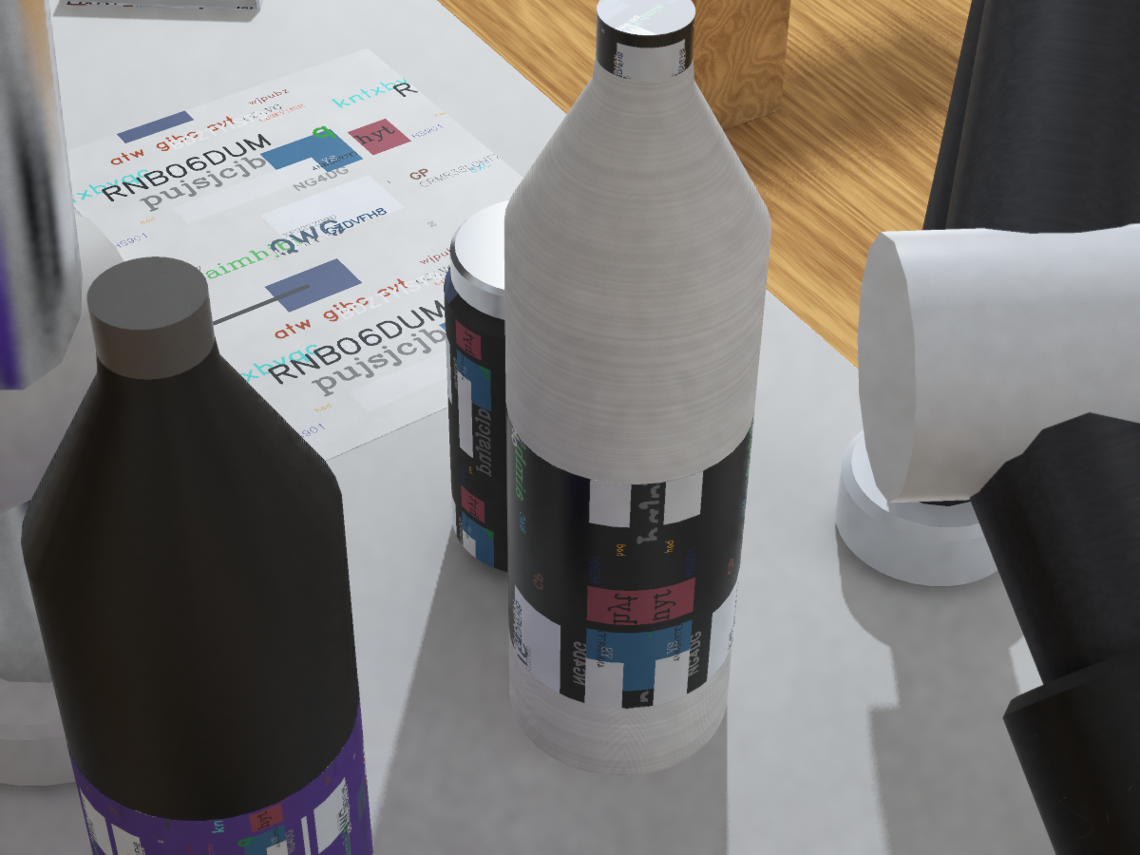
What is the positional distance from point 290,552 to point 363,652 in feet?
0.996

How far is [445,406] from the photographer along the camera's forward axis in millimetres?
953

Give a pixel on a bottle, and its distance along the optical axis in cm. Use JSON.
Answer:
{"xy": [630, 406], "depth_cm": 66.4}

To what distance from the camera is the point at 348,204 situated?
3.521ft

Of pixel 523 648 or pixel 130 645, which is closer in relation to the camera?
pixel 130 645

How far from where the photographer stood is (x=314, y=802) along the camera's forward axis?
0.597 metres

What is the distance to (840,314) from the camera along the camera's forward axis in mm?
2168

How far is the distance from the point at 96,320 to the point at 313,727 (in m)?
0.142

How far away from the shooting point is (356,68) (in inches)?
46.24

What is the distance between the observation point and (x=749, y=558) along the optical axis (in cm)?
88.0

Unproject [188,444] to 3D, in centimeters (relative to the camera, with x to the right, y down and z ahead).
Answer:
(-9.7, 0.4, 51.8)

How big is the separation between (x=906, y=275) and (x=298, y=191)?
0.685 metres

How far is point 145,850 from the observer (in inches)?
23.38

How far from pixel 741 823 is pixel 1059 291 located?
0.383 meters

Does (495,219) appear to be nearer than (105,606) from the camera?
No

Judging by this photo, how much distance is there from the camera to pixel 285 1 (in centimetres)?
123.2

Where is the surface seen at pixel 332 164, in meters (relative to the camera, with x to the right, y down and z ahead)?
(-0.129, -0.142, 1.101)

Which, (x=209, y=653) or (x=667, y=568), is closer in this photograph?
(x=209, y=653)
